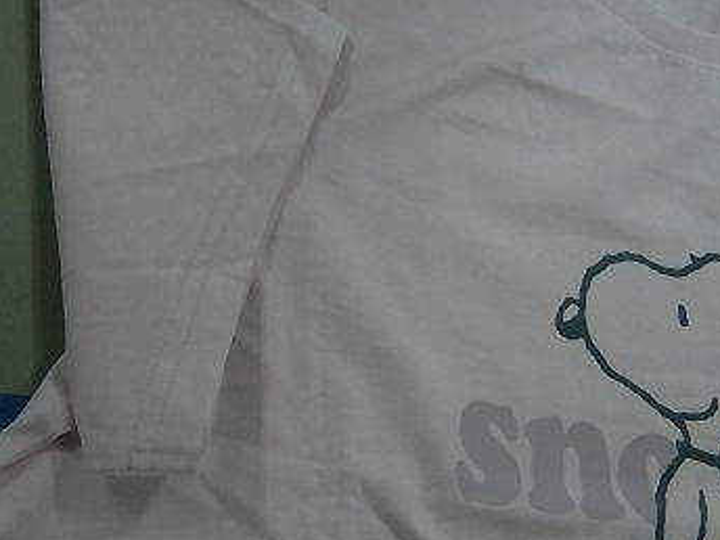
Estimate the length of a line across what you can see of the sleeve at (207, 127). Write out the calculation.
Real span ≈ 9.1 cm
Edges: (48, 138), (313, 120)
Span in the image = sqrt((313 - 48)^2 + (138 - 120)^2) = 266 px
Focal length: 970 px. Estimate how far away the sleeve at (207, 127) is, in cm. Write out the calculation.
Depth = focal length * real span / span in the image = 970 * 9.1 / 266 = 33.2 cm
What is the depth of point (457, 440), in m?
0.329
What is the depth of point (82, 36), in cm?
31.6
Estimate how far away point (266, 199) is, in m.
0.325
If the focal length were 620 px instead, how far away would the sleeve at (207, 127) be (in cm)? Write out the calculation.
Depth = focal length * real span / span in the image = 620 * 9.1 / 266 = 21.2 cm
